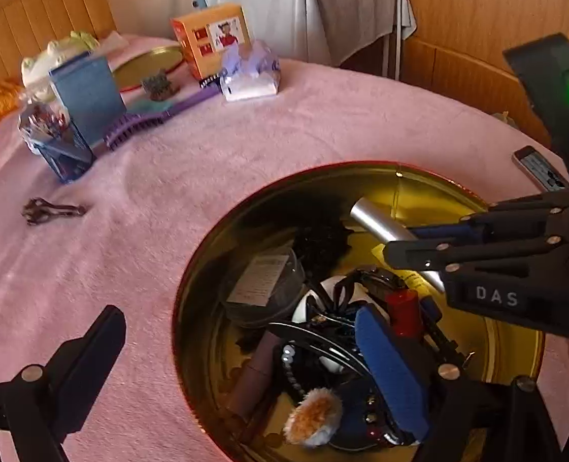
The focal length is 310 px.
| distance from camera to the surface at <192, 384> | 6.7 in |
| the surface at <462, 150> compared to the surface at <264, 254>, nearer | the surface at <264, 254> |
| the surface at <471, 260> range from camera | 5.1 in |
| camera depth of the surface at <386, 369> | 3.4 in |
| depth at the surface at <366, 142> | 16.1 in |
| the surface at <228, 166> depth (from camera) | 16.3 in |
